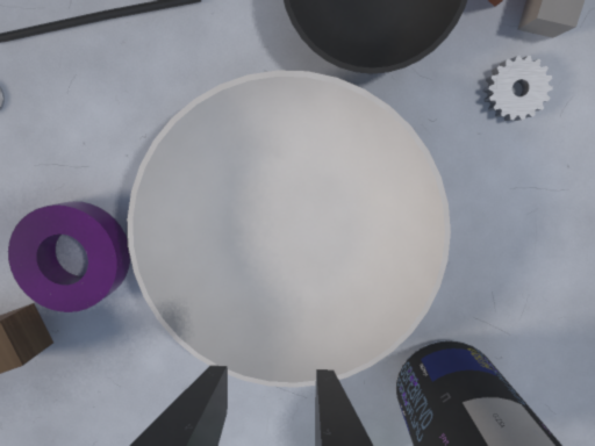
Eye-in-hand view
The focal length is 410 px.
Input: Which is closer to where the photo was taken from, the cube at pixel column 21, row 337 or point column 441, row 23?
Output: Point column 441, row 23, it seems.
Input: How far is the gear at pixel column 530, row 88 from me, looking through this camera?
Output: Depth: 232 mm.
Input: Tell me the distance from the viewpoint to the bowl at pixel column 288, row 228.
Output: Looks like 255 mm.
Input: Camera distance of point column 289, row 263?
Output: Approximately 259 mm.
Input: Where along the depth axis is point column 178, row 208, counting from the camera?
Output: I'd estimate 244 mm.
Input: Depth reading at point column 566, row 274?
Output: Roughly 258 mm from the viewpoint.
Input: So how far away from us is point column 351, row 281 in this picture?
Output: 258 mm, roughly.
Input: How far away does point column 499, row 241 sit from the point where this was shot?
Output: The camera is 256 mm from point column 499, row 241.
